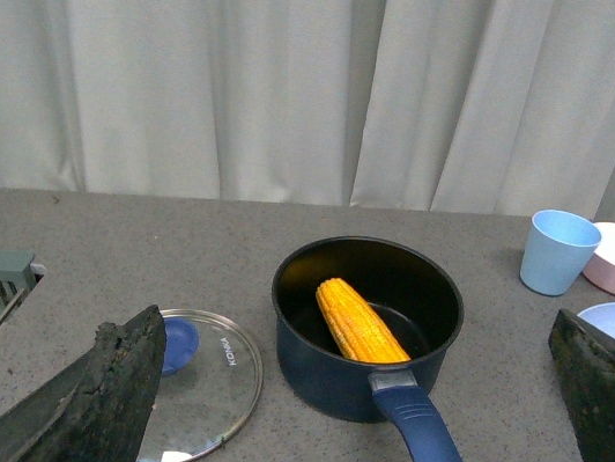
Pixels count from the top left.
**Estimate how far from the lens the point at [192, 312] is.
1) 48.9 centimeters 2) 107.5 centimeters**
1

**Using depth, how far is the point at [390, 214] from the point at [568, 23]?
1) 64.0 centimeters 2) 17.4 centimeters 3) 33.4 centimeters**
3

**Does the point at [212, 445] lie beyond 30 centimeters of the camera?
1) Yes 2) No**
1

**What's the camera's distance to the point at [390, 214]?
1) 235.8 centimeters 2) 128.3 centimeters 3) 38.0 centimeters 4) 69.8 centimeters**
4

